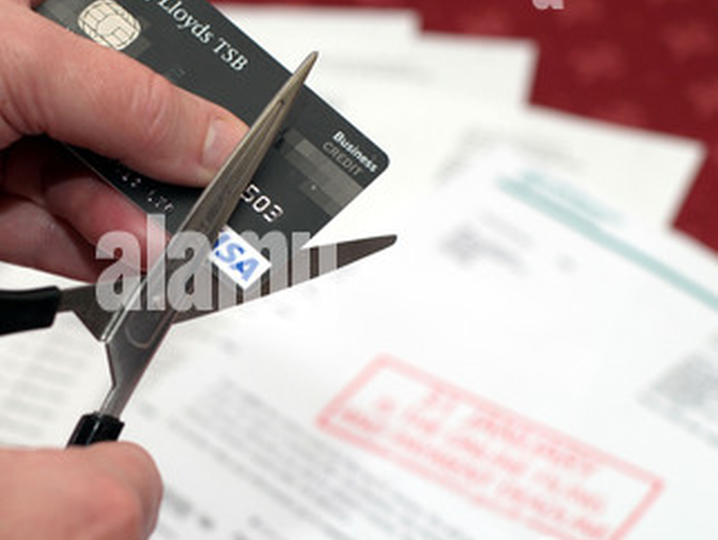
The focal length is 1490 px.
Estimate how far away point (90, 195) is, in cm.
42.7
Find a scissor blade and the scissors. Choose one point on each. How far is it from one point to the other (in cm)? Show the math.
Scissor blade: pixel (290, 275), depth ≈ 39.3 cm
Scissors: pixel (110, 326), depth ≈ 37.7 cm
Offset in the image plane ≈ 4.8 cm
Depth offset = 39.3 − 37.7 = 1.6 cm
Straight-line distance = √(offset in the image plane² + depth offset²) = √(4.8² + 1.6²) = 5.1 cm
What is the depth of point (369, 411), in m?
0.497
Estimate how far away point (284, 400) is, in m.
0.500
